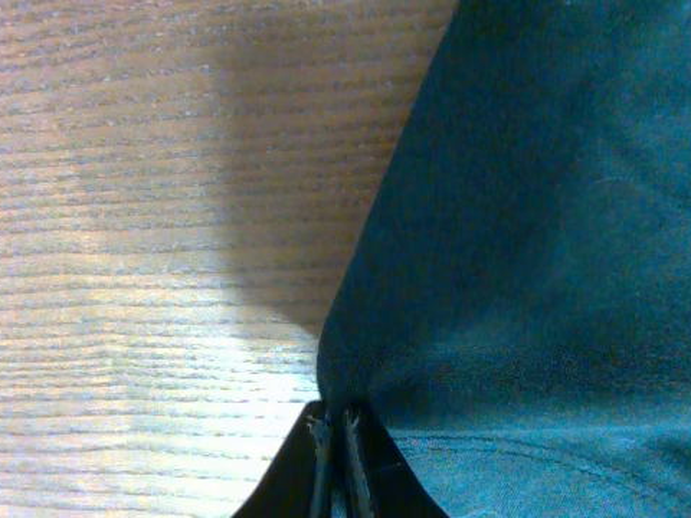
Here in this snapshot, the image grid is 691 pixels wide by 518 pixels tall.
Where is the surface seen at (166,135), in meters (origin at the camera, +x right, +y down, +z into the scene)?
(-0.041, -0.028, 0.105)

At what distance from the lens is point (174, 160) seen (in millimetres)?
107

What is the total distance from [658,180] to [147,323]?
12.2 centimetres

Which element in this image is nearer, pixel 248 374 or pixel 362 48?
pixel 362 48

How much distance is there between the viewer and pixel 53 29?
10.1 cm

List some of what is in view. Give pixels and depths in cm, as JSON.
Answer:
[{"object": "fabric", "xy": [595, 245], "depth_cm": 10.1}]

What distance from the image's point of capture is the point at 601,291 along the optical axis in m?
0.104

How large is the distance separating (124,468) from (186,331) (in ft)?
0.165

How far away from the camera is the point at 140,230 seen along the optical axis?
4.42 inches

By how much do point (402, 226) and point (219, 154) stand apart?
0.145 ft

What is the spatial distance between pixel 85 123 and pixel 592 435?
0.139 metres

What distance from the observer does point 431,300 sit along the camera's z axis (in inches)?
4.22

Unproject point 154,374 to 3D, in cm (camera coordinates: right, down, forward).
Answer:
(-5.1, 3.1, 12.3)

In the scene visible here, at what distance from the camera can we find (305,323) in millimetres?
114

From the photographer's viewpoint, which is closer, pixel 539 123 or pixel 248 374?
pixel 539 123

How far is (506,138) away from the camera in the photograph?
0.318ft

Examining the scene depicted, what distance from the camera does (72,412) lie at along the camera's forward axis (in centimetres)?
13.0
